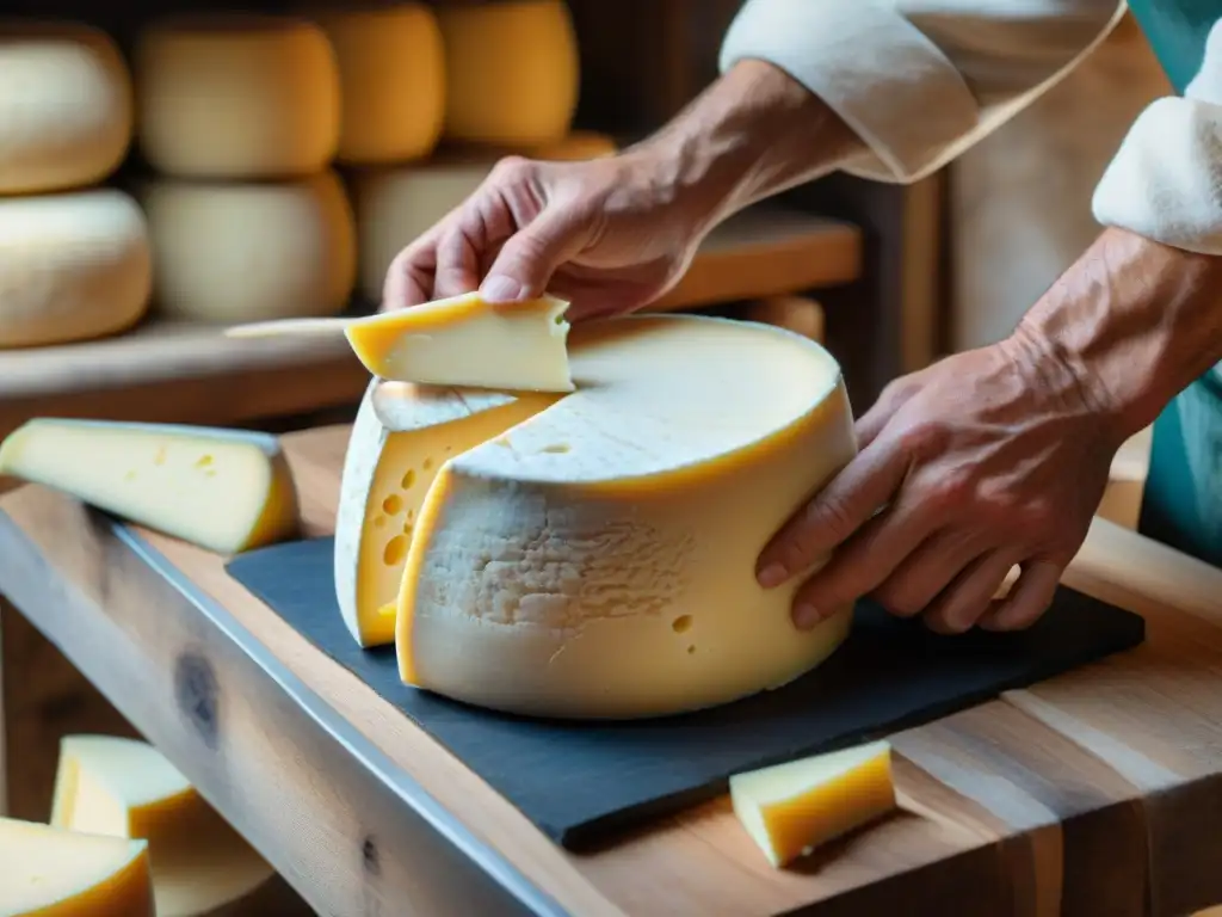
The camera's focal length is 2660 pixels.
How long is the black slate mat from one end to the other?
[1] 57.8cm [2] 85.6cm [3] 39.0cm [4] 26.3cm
3
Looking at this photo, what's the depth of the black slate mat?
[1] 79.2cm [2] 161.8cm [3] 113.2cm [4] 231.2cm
3
